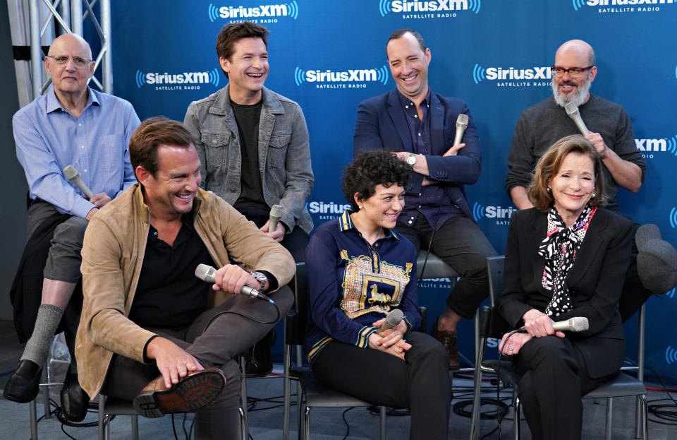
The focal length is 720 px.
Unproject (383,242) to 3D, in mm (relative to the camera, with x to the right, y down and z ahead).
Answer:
(182, 92, 2949)

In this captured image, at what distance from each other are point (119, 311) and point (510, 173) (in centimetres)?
228

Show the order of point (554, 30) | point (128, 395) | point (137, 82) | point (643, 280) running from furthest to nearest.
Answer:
point (137, 82)
point (554, 30)
point (643, 280)
point (128, 395)

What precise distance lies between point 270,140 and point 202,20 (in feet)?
4.44

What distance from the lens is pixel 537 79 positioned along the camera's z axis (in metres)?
4.21

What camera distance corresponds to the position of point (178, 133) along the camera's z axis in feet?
8.68

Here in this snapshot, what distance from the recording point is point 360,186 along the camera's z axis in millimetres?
2930

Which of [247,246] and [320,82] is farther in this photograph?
[320,82]

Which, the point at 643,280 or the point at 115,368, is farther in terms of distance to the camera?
the point at 643,280

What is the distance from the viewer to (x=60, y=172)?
364 centimetres

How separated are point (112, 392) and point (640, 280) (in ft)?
7.59

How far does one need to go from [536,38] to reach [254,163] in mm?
1781

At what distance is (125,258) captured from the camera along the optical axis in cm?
258

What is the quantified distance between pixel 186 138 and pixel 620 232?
5.59ft

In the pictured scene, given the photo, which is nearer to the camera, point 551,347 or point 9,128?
point 551,347

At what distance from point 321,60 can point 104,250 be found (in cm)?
242

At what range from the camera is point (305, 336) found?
2.86 meters

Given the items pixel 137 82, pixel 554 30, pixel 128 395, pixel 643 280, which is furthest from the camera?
pixel 137 82

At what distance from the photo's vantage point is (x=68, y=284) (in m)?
3.08

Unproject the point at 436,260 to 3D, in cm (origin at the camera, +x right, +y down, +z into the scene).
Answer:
(49, 20, 364)

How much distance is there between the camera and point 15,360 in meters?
4.68

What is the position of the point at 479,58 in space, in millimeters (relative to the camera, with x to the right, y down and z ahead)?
(833, -956, 4289)

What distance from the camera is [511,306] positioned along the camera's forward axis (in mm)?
2836
